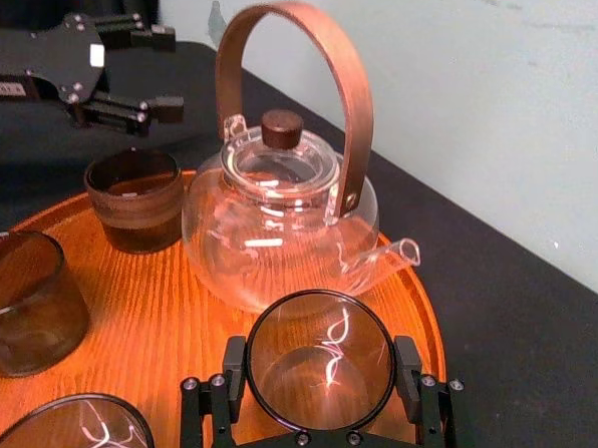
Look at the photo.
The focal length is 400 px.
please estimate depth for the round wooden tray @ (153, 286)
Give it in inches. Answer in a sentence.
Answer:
The z-distance from the camera to the round wooden tray @ (153, 286) is 11.7 in.
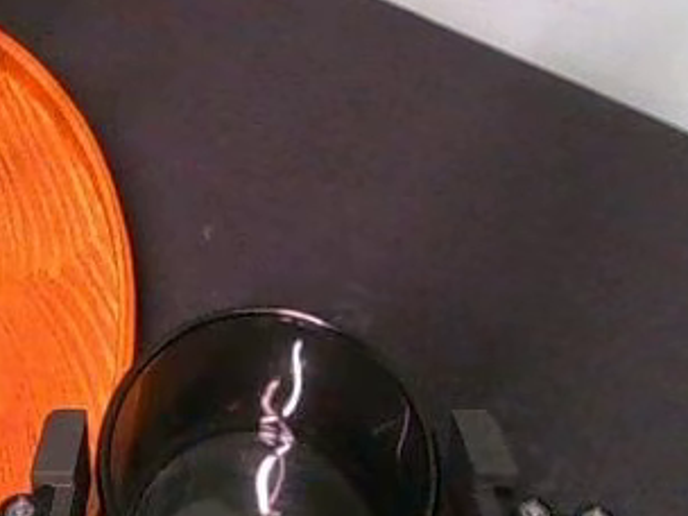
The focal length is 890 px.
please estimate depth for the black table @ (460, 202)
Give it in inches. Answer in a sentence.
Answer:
The z-distance from the camera to the black table @ (460, 202) is 11.6 in.
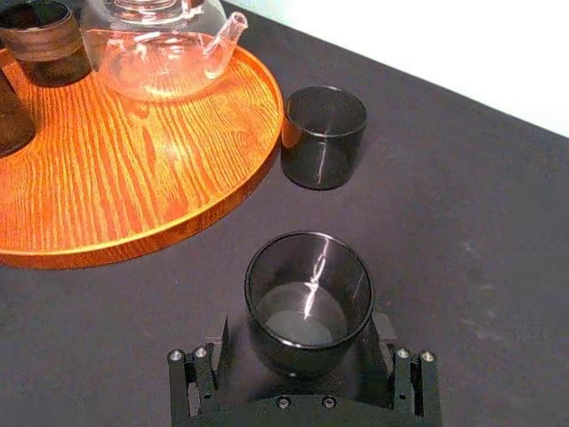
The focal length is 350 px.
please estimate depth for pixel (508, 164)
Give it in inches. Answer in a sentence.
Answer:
The z-distance from the camera to pixel (508, 164) is 12.7 in.
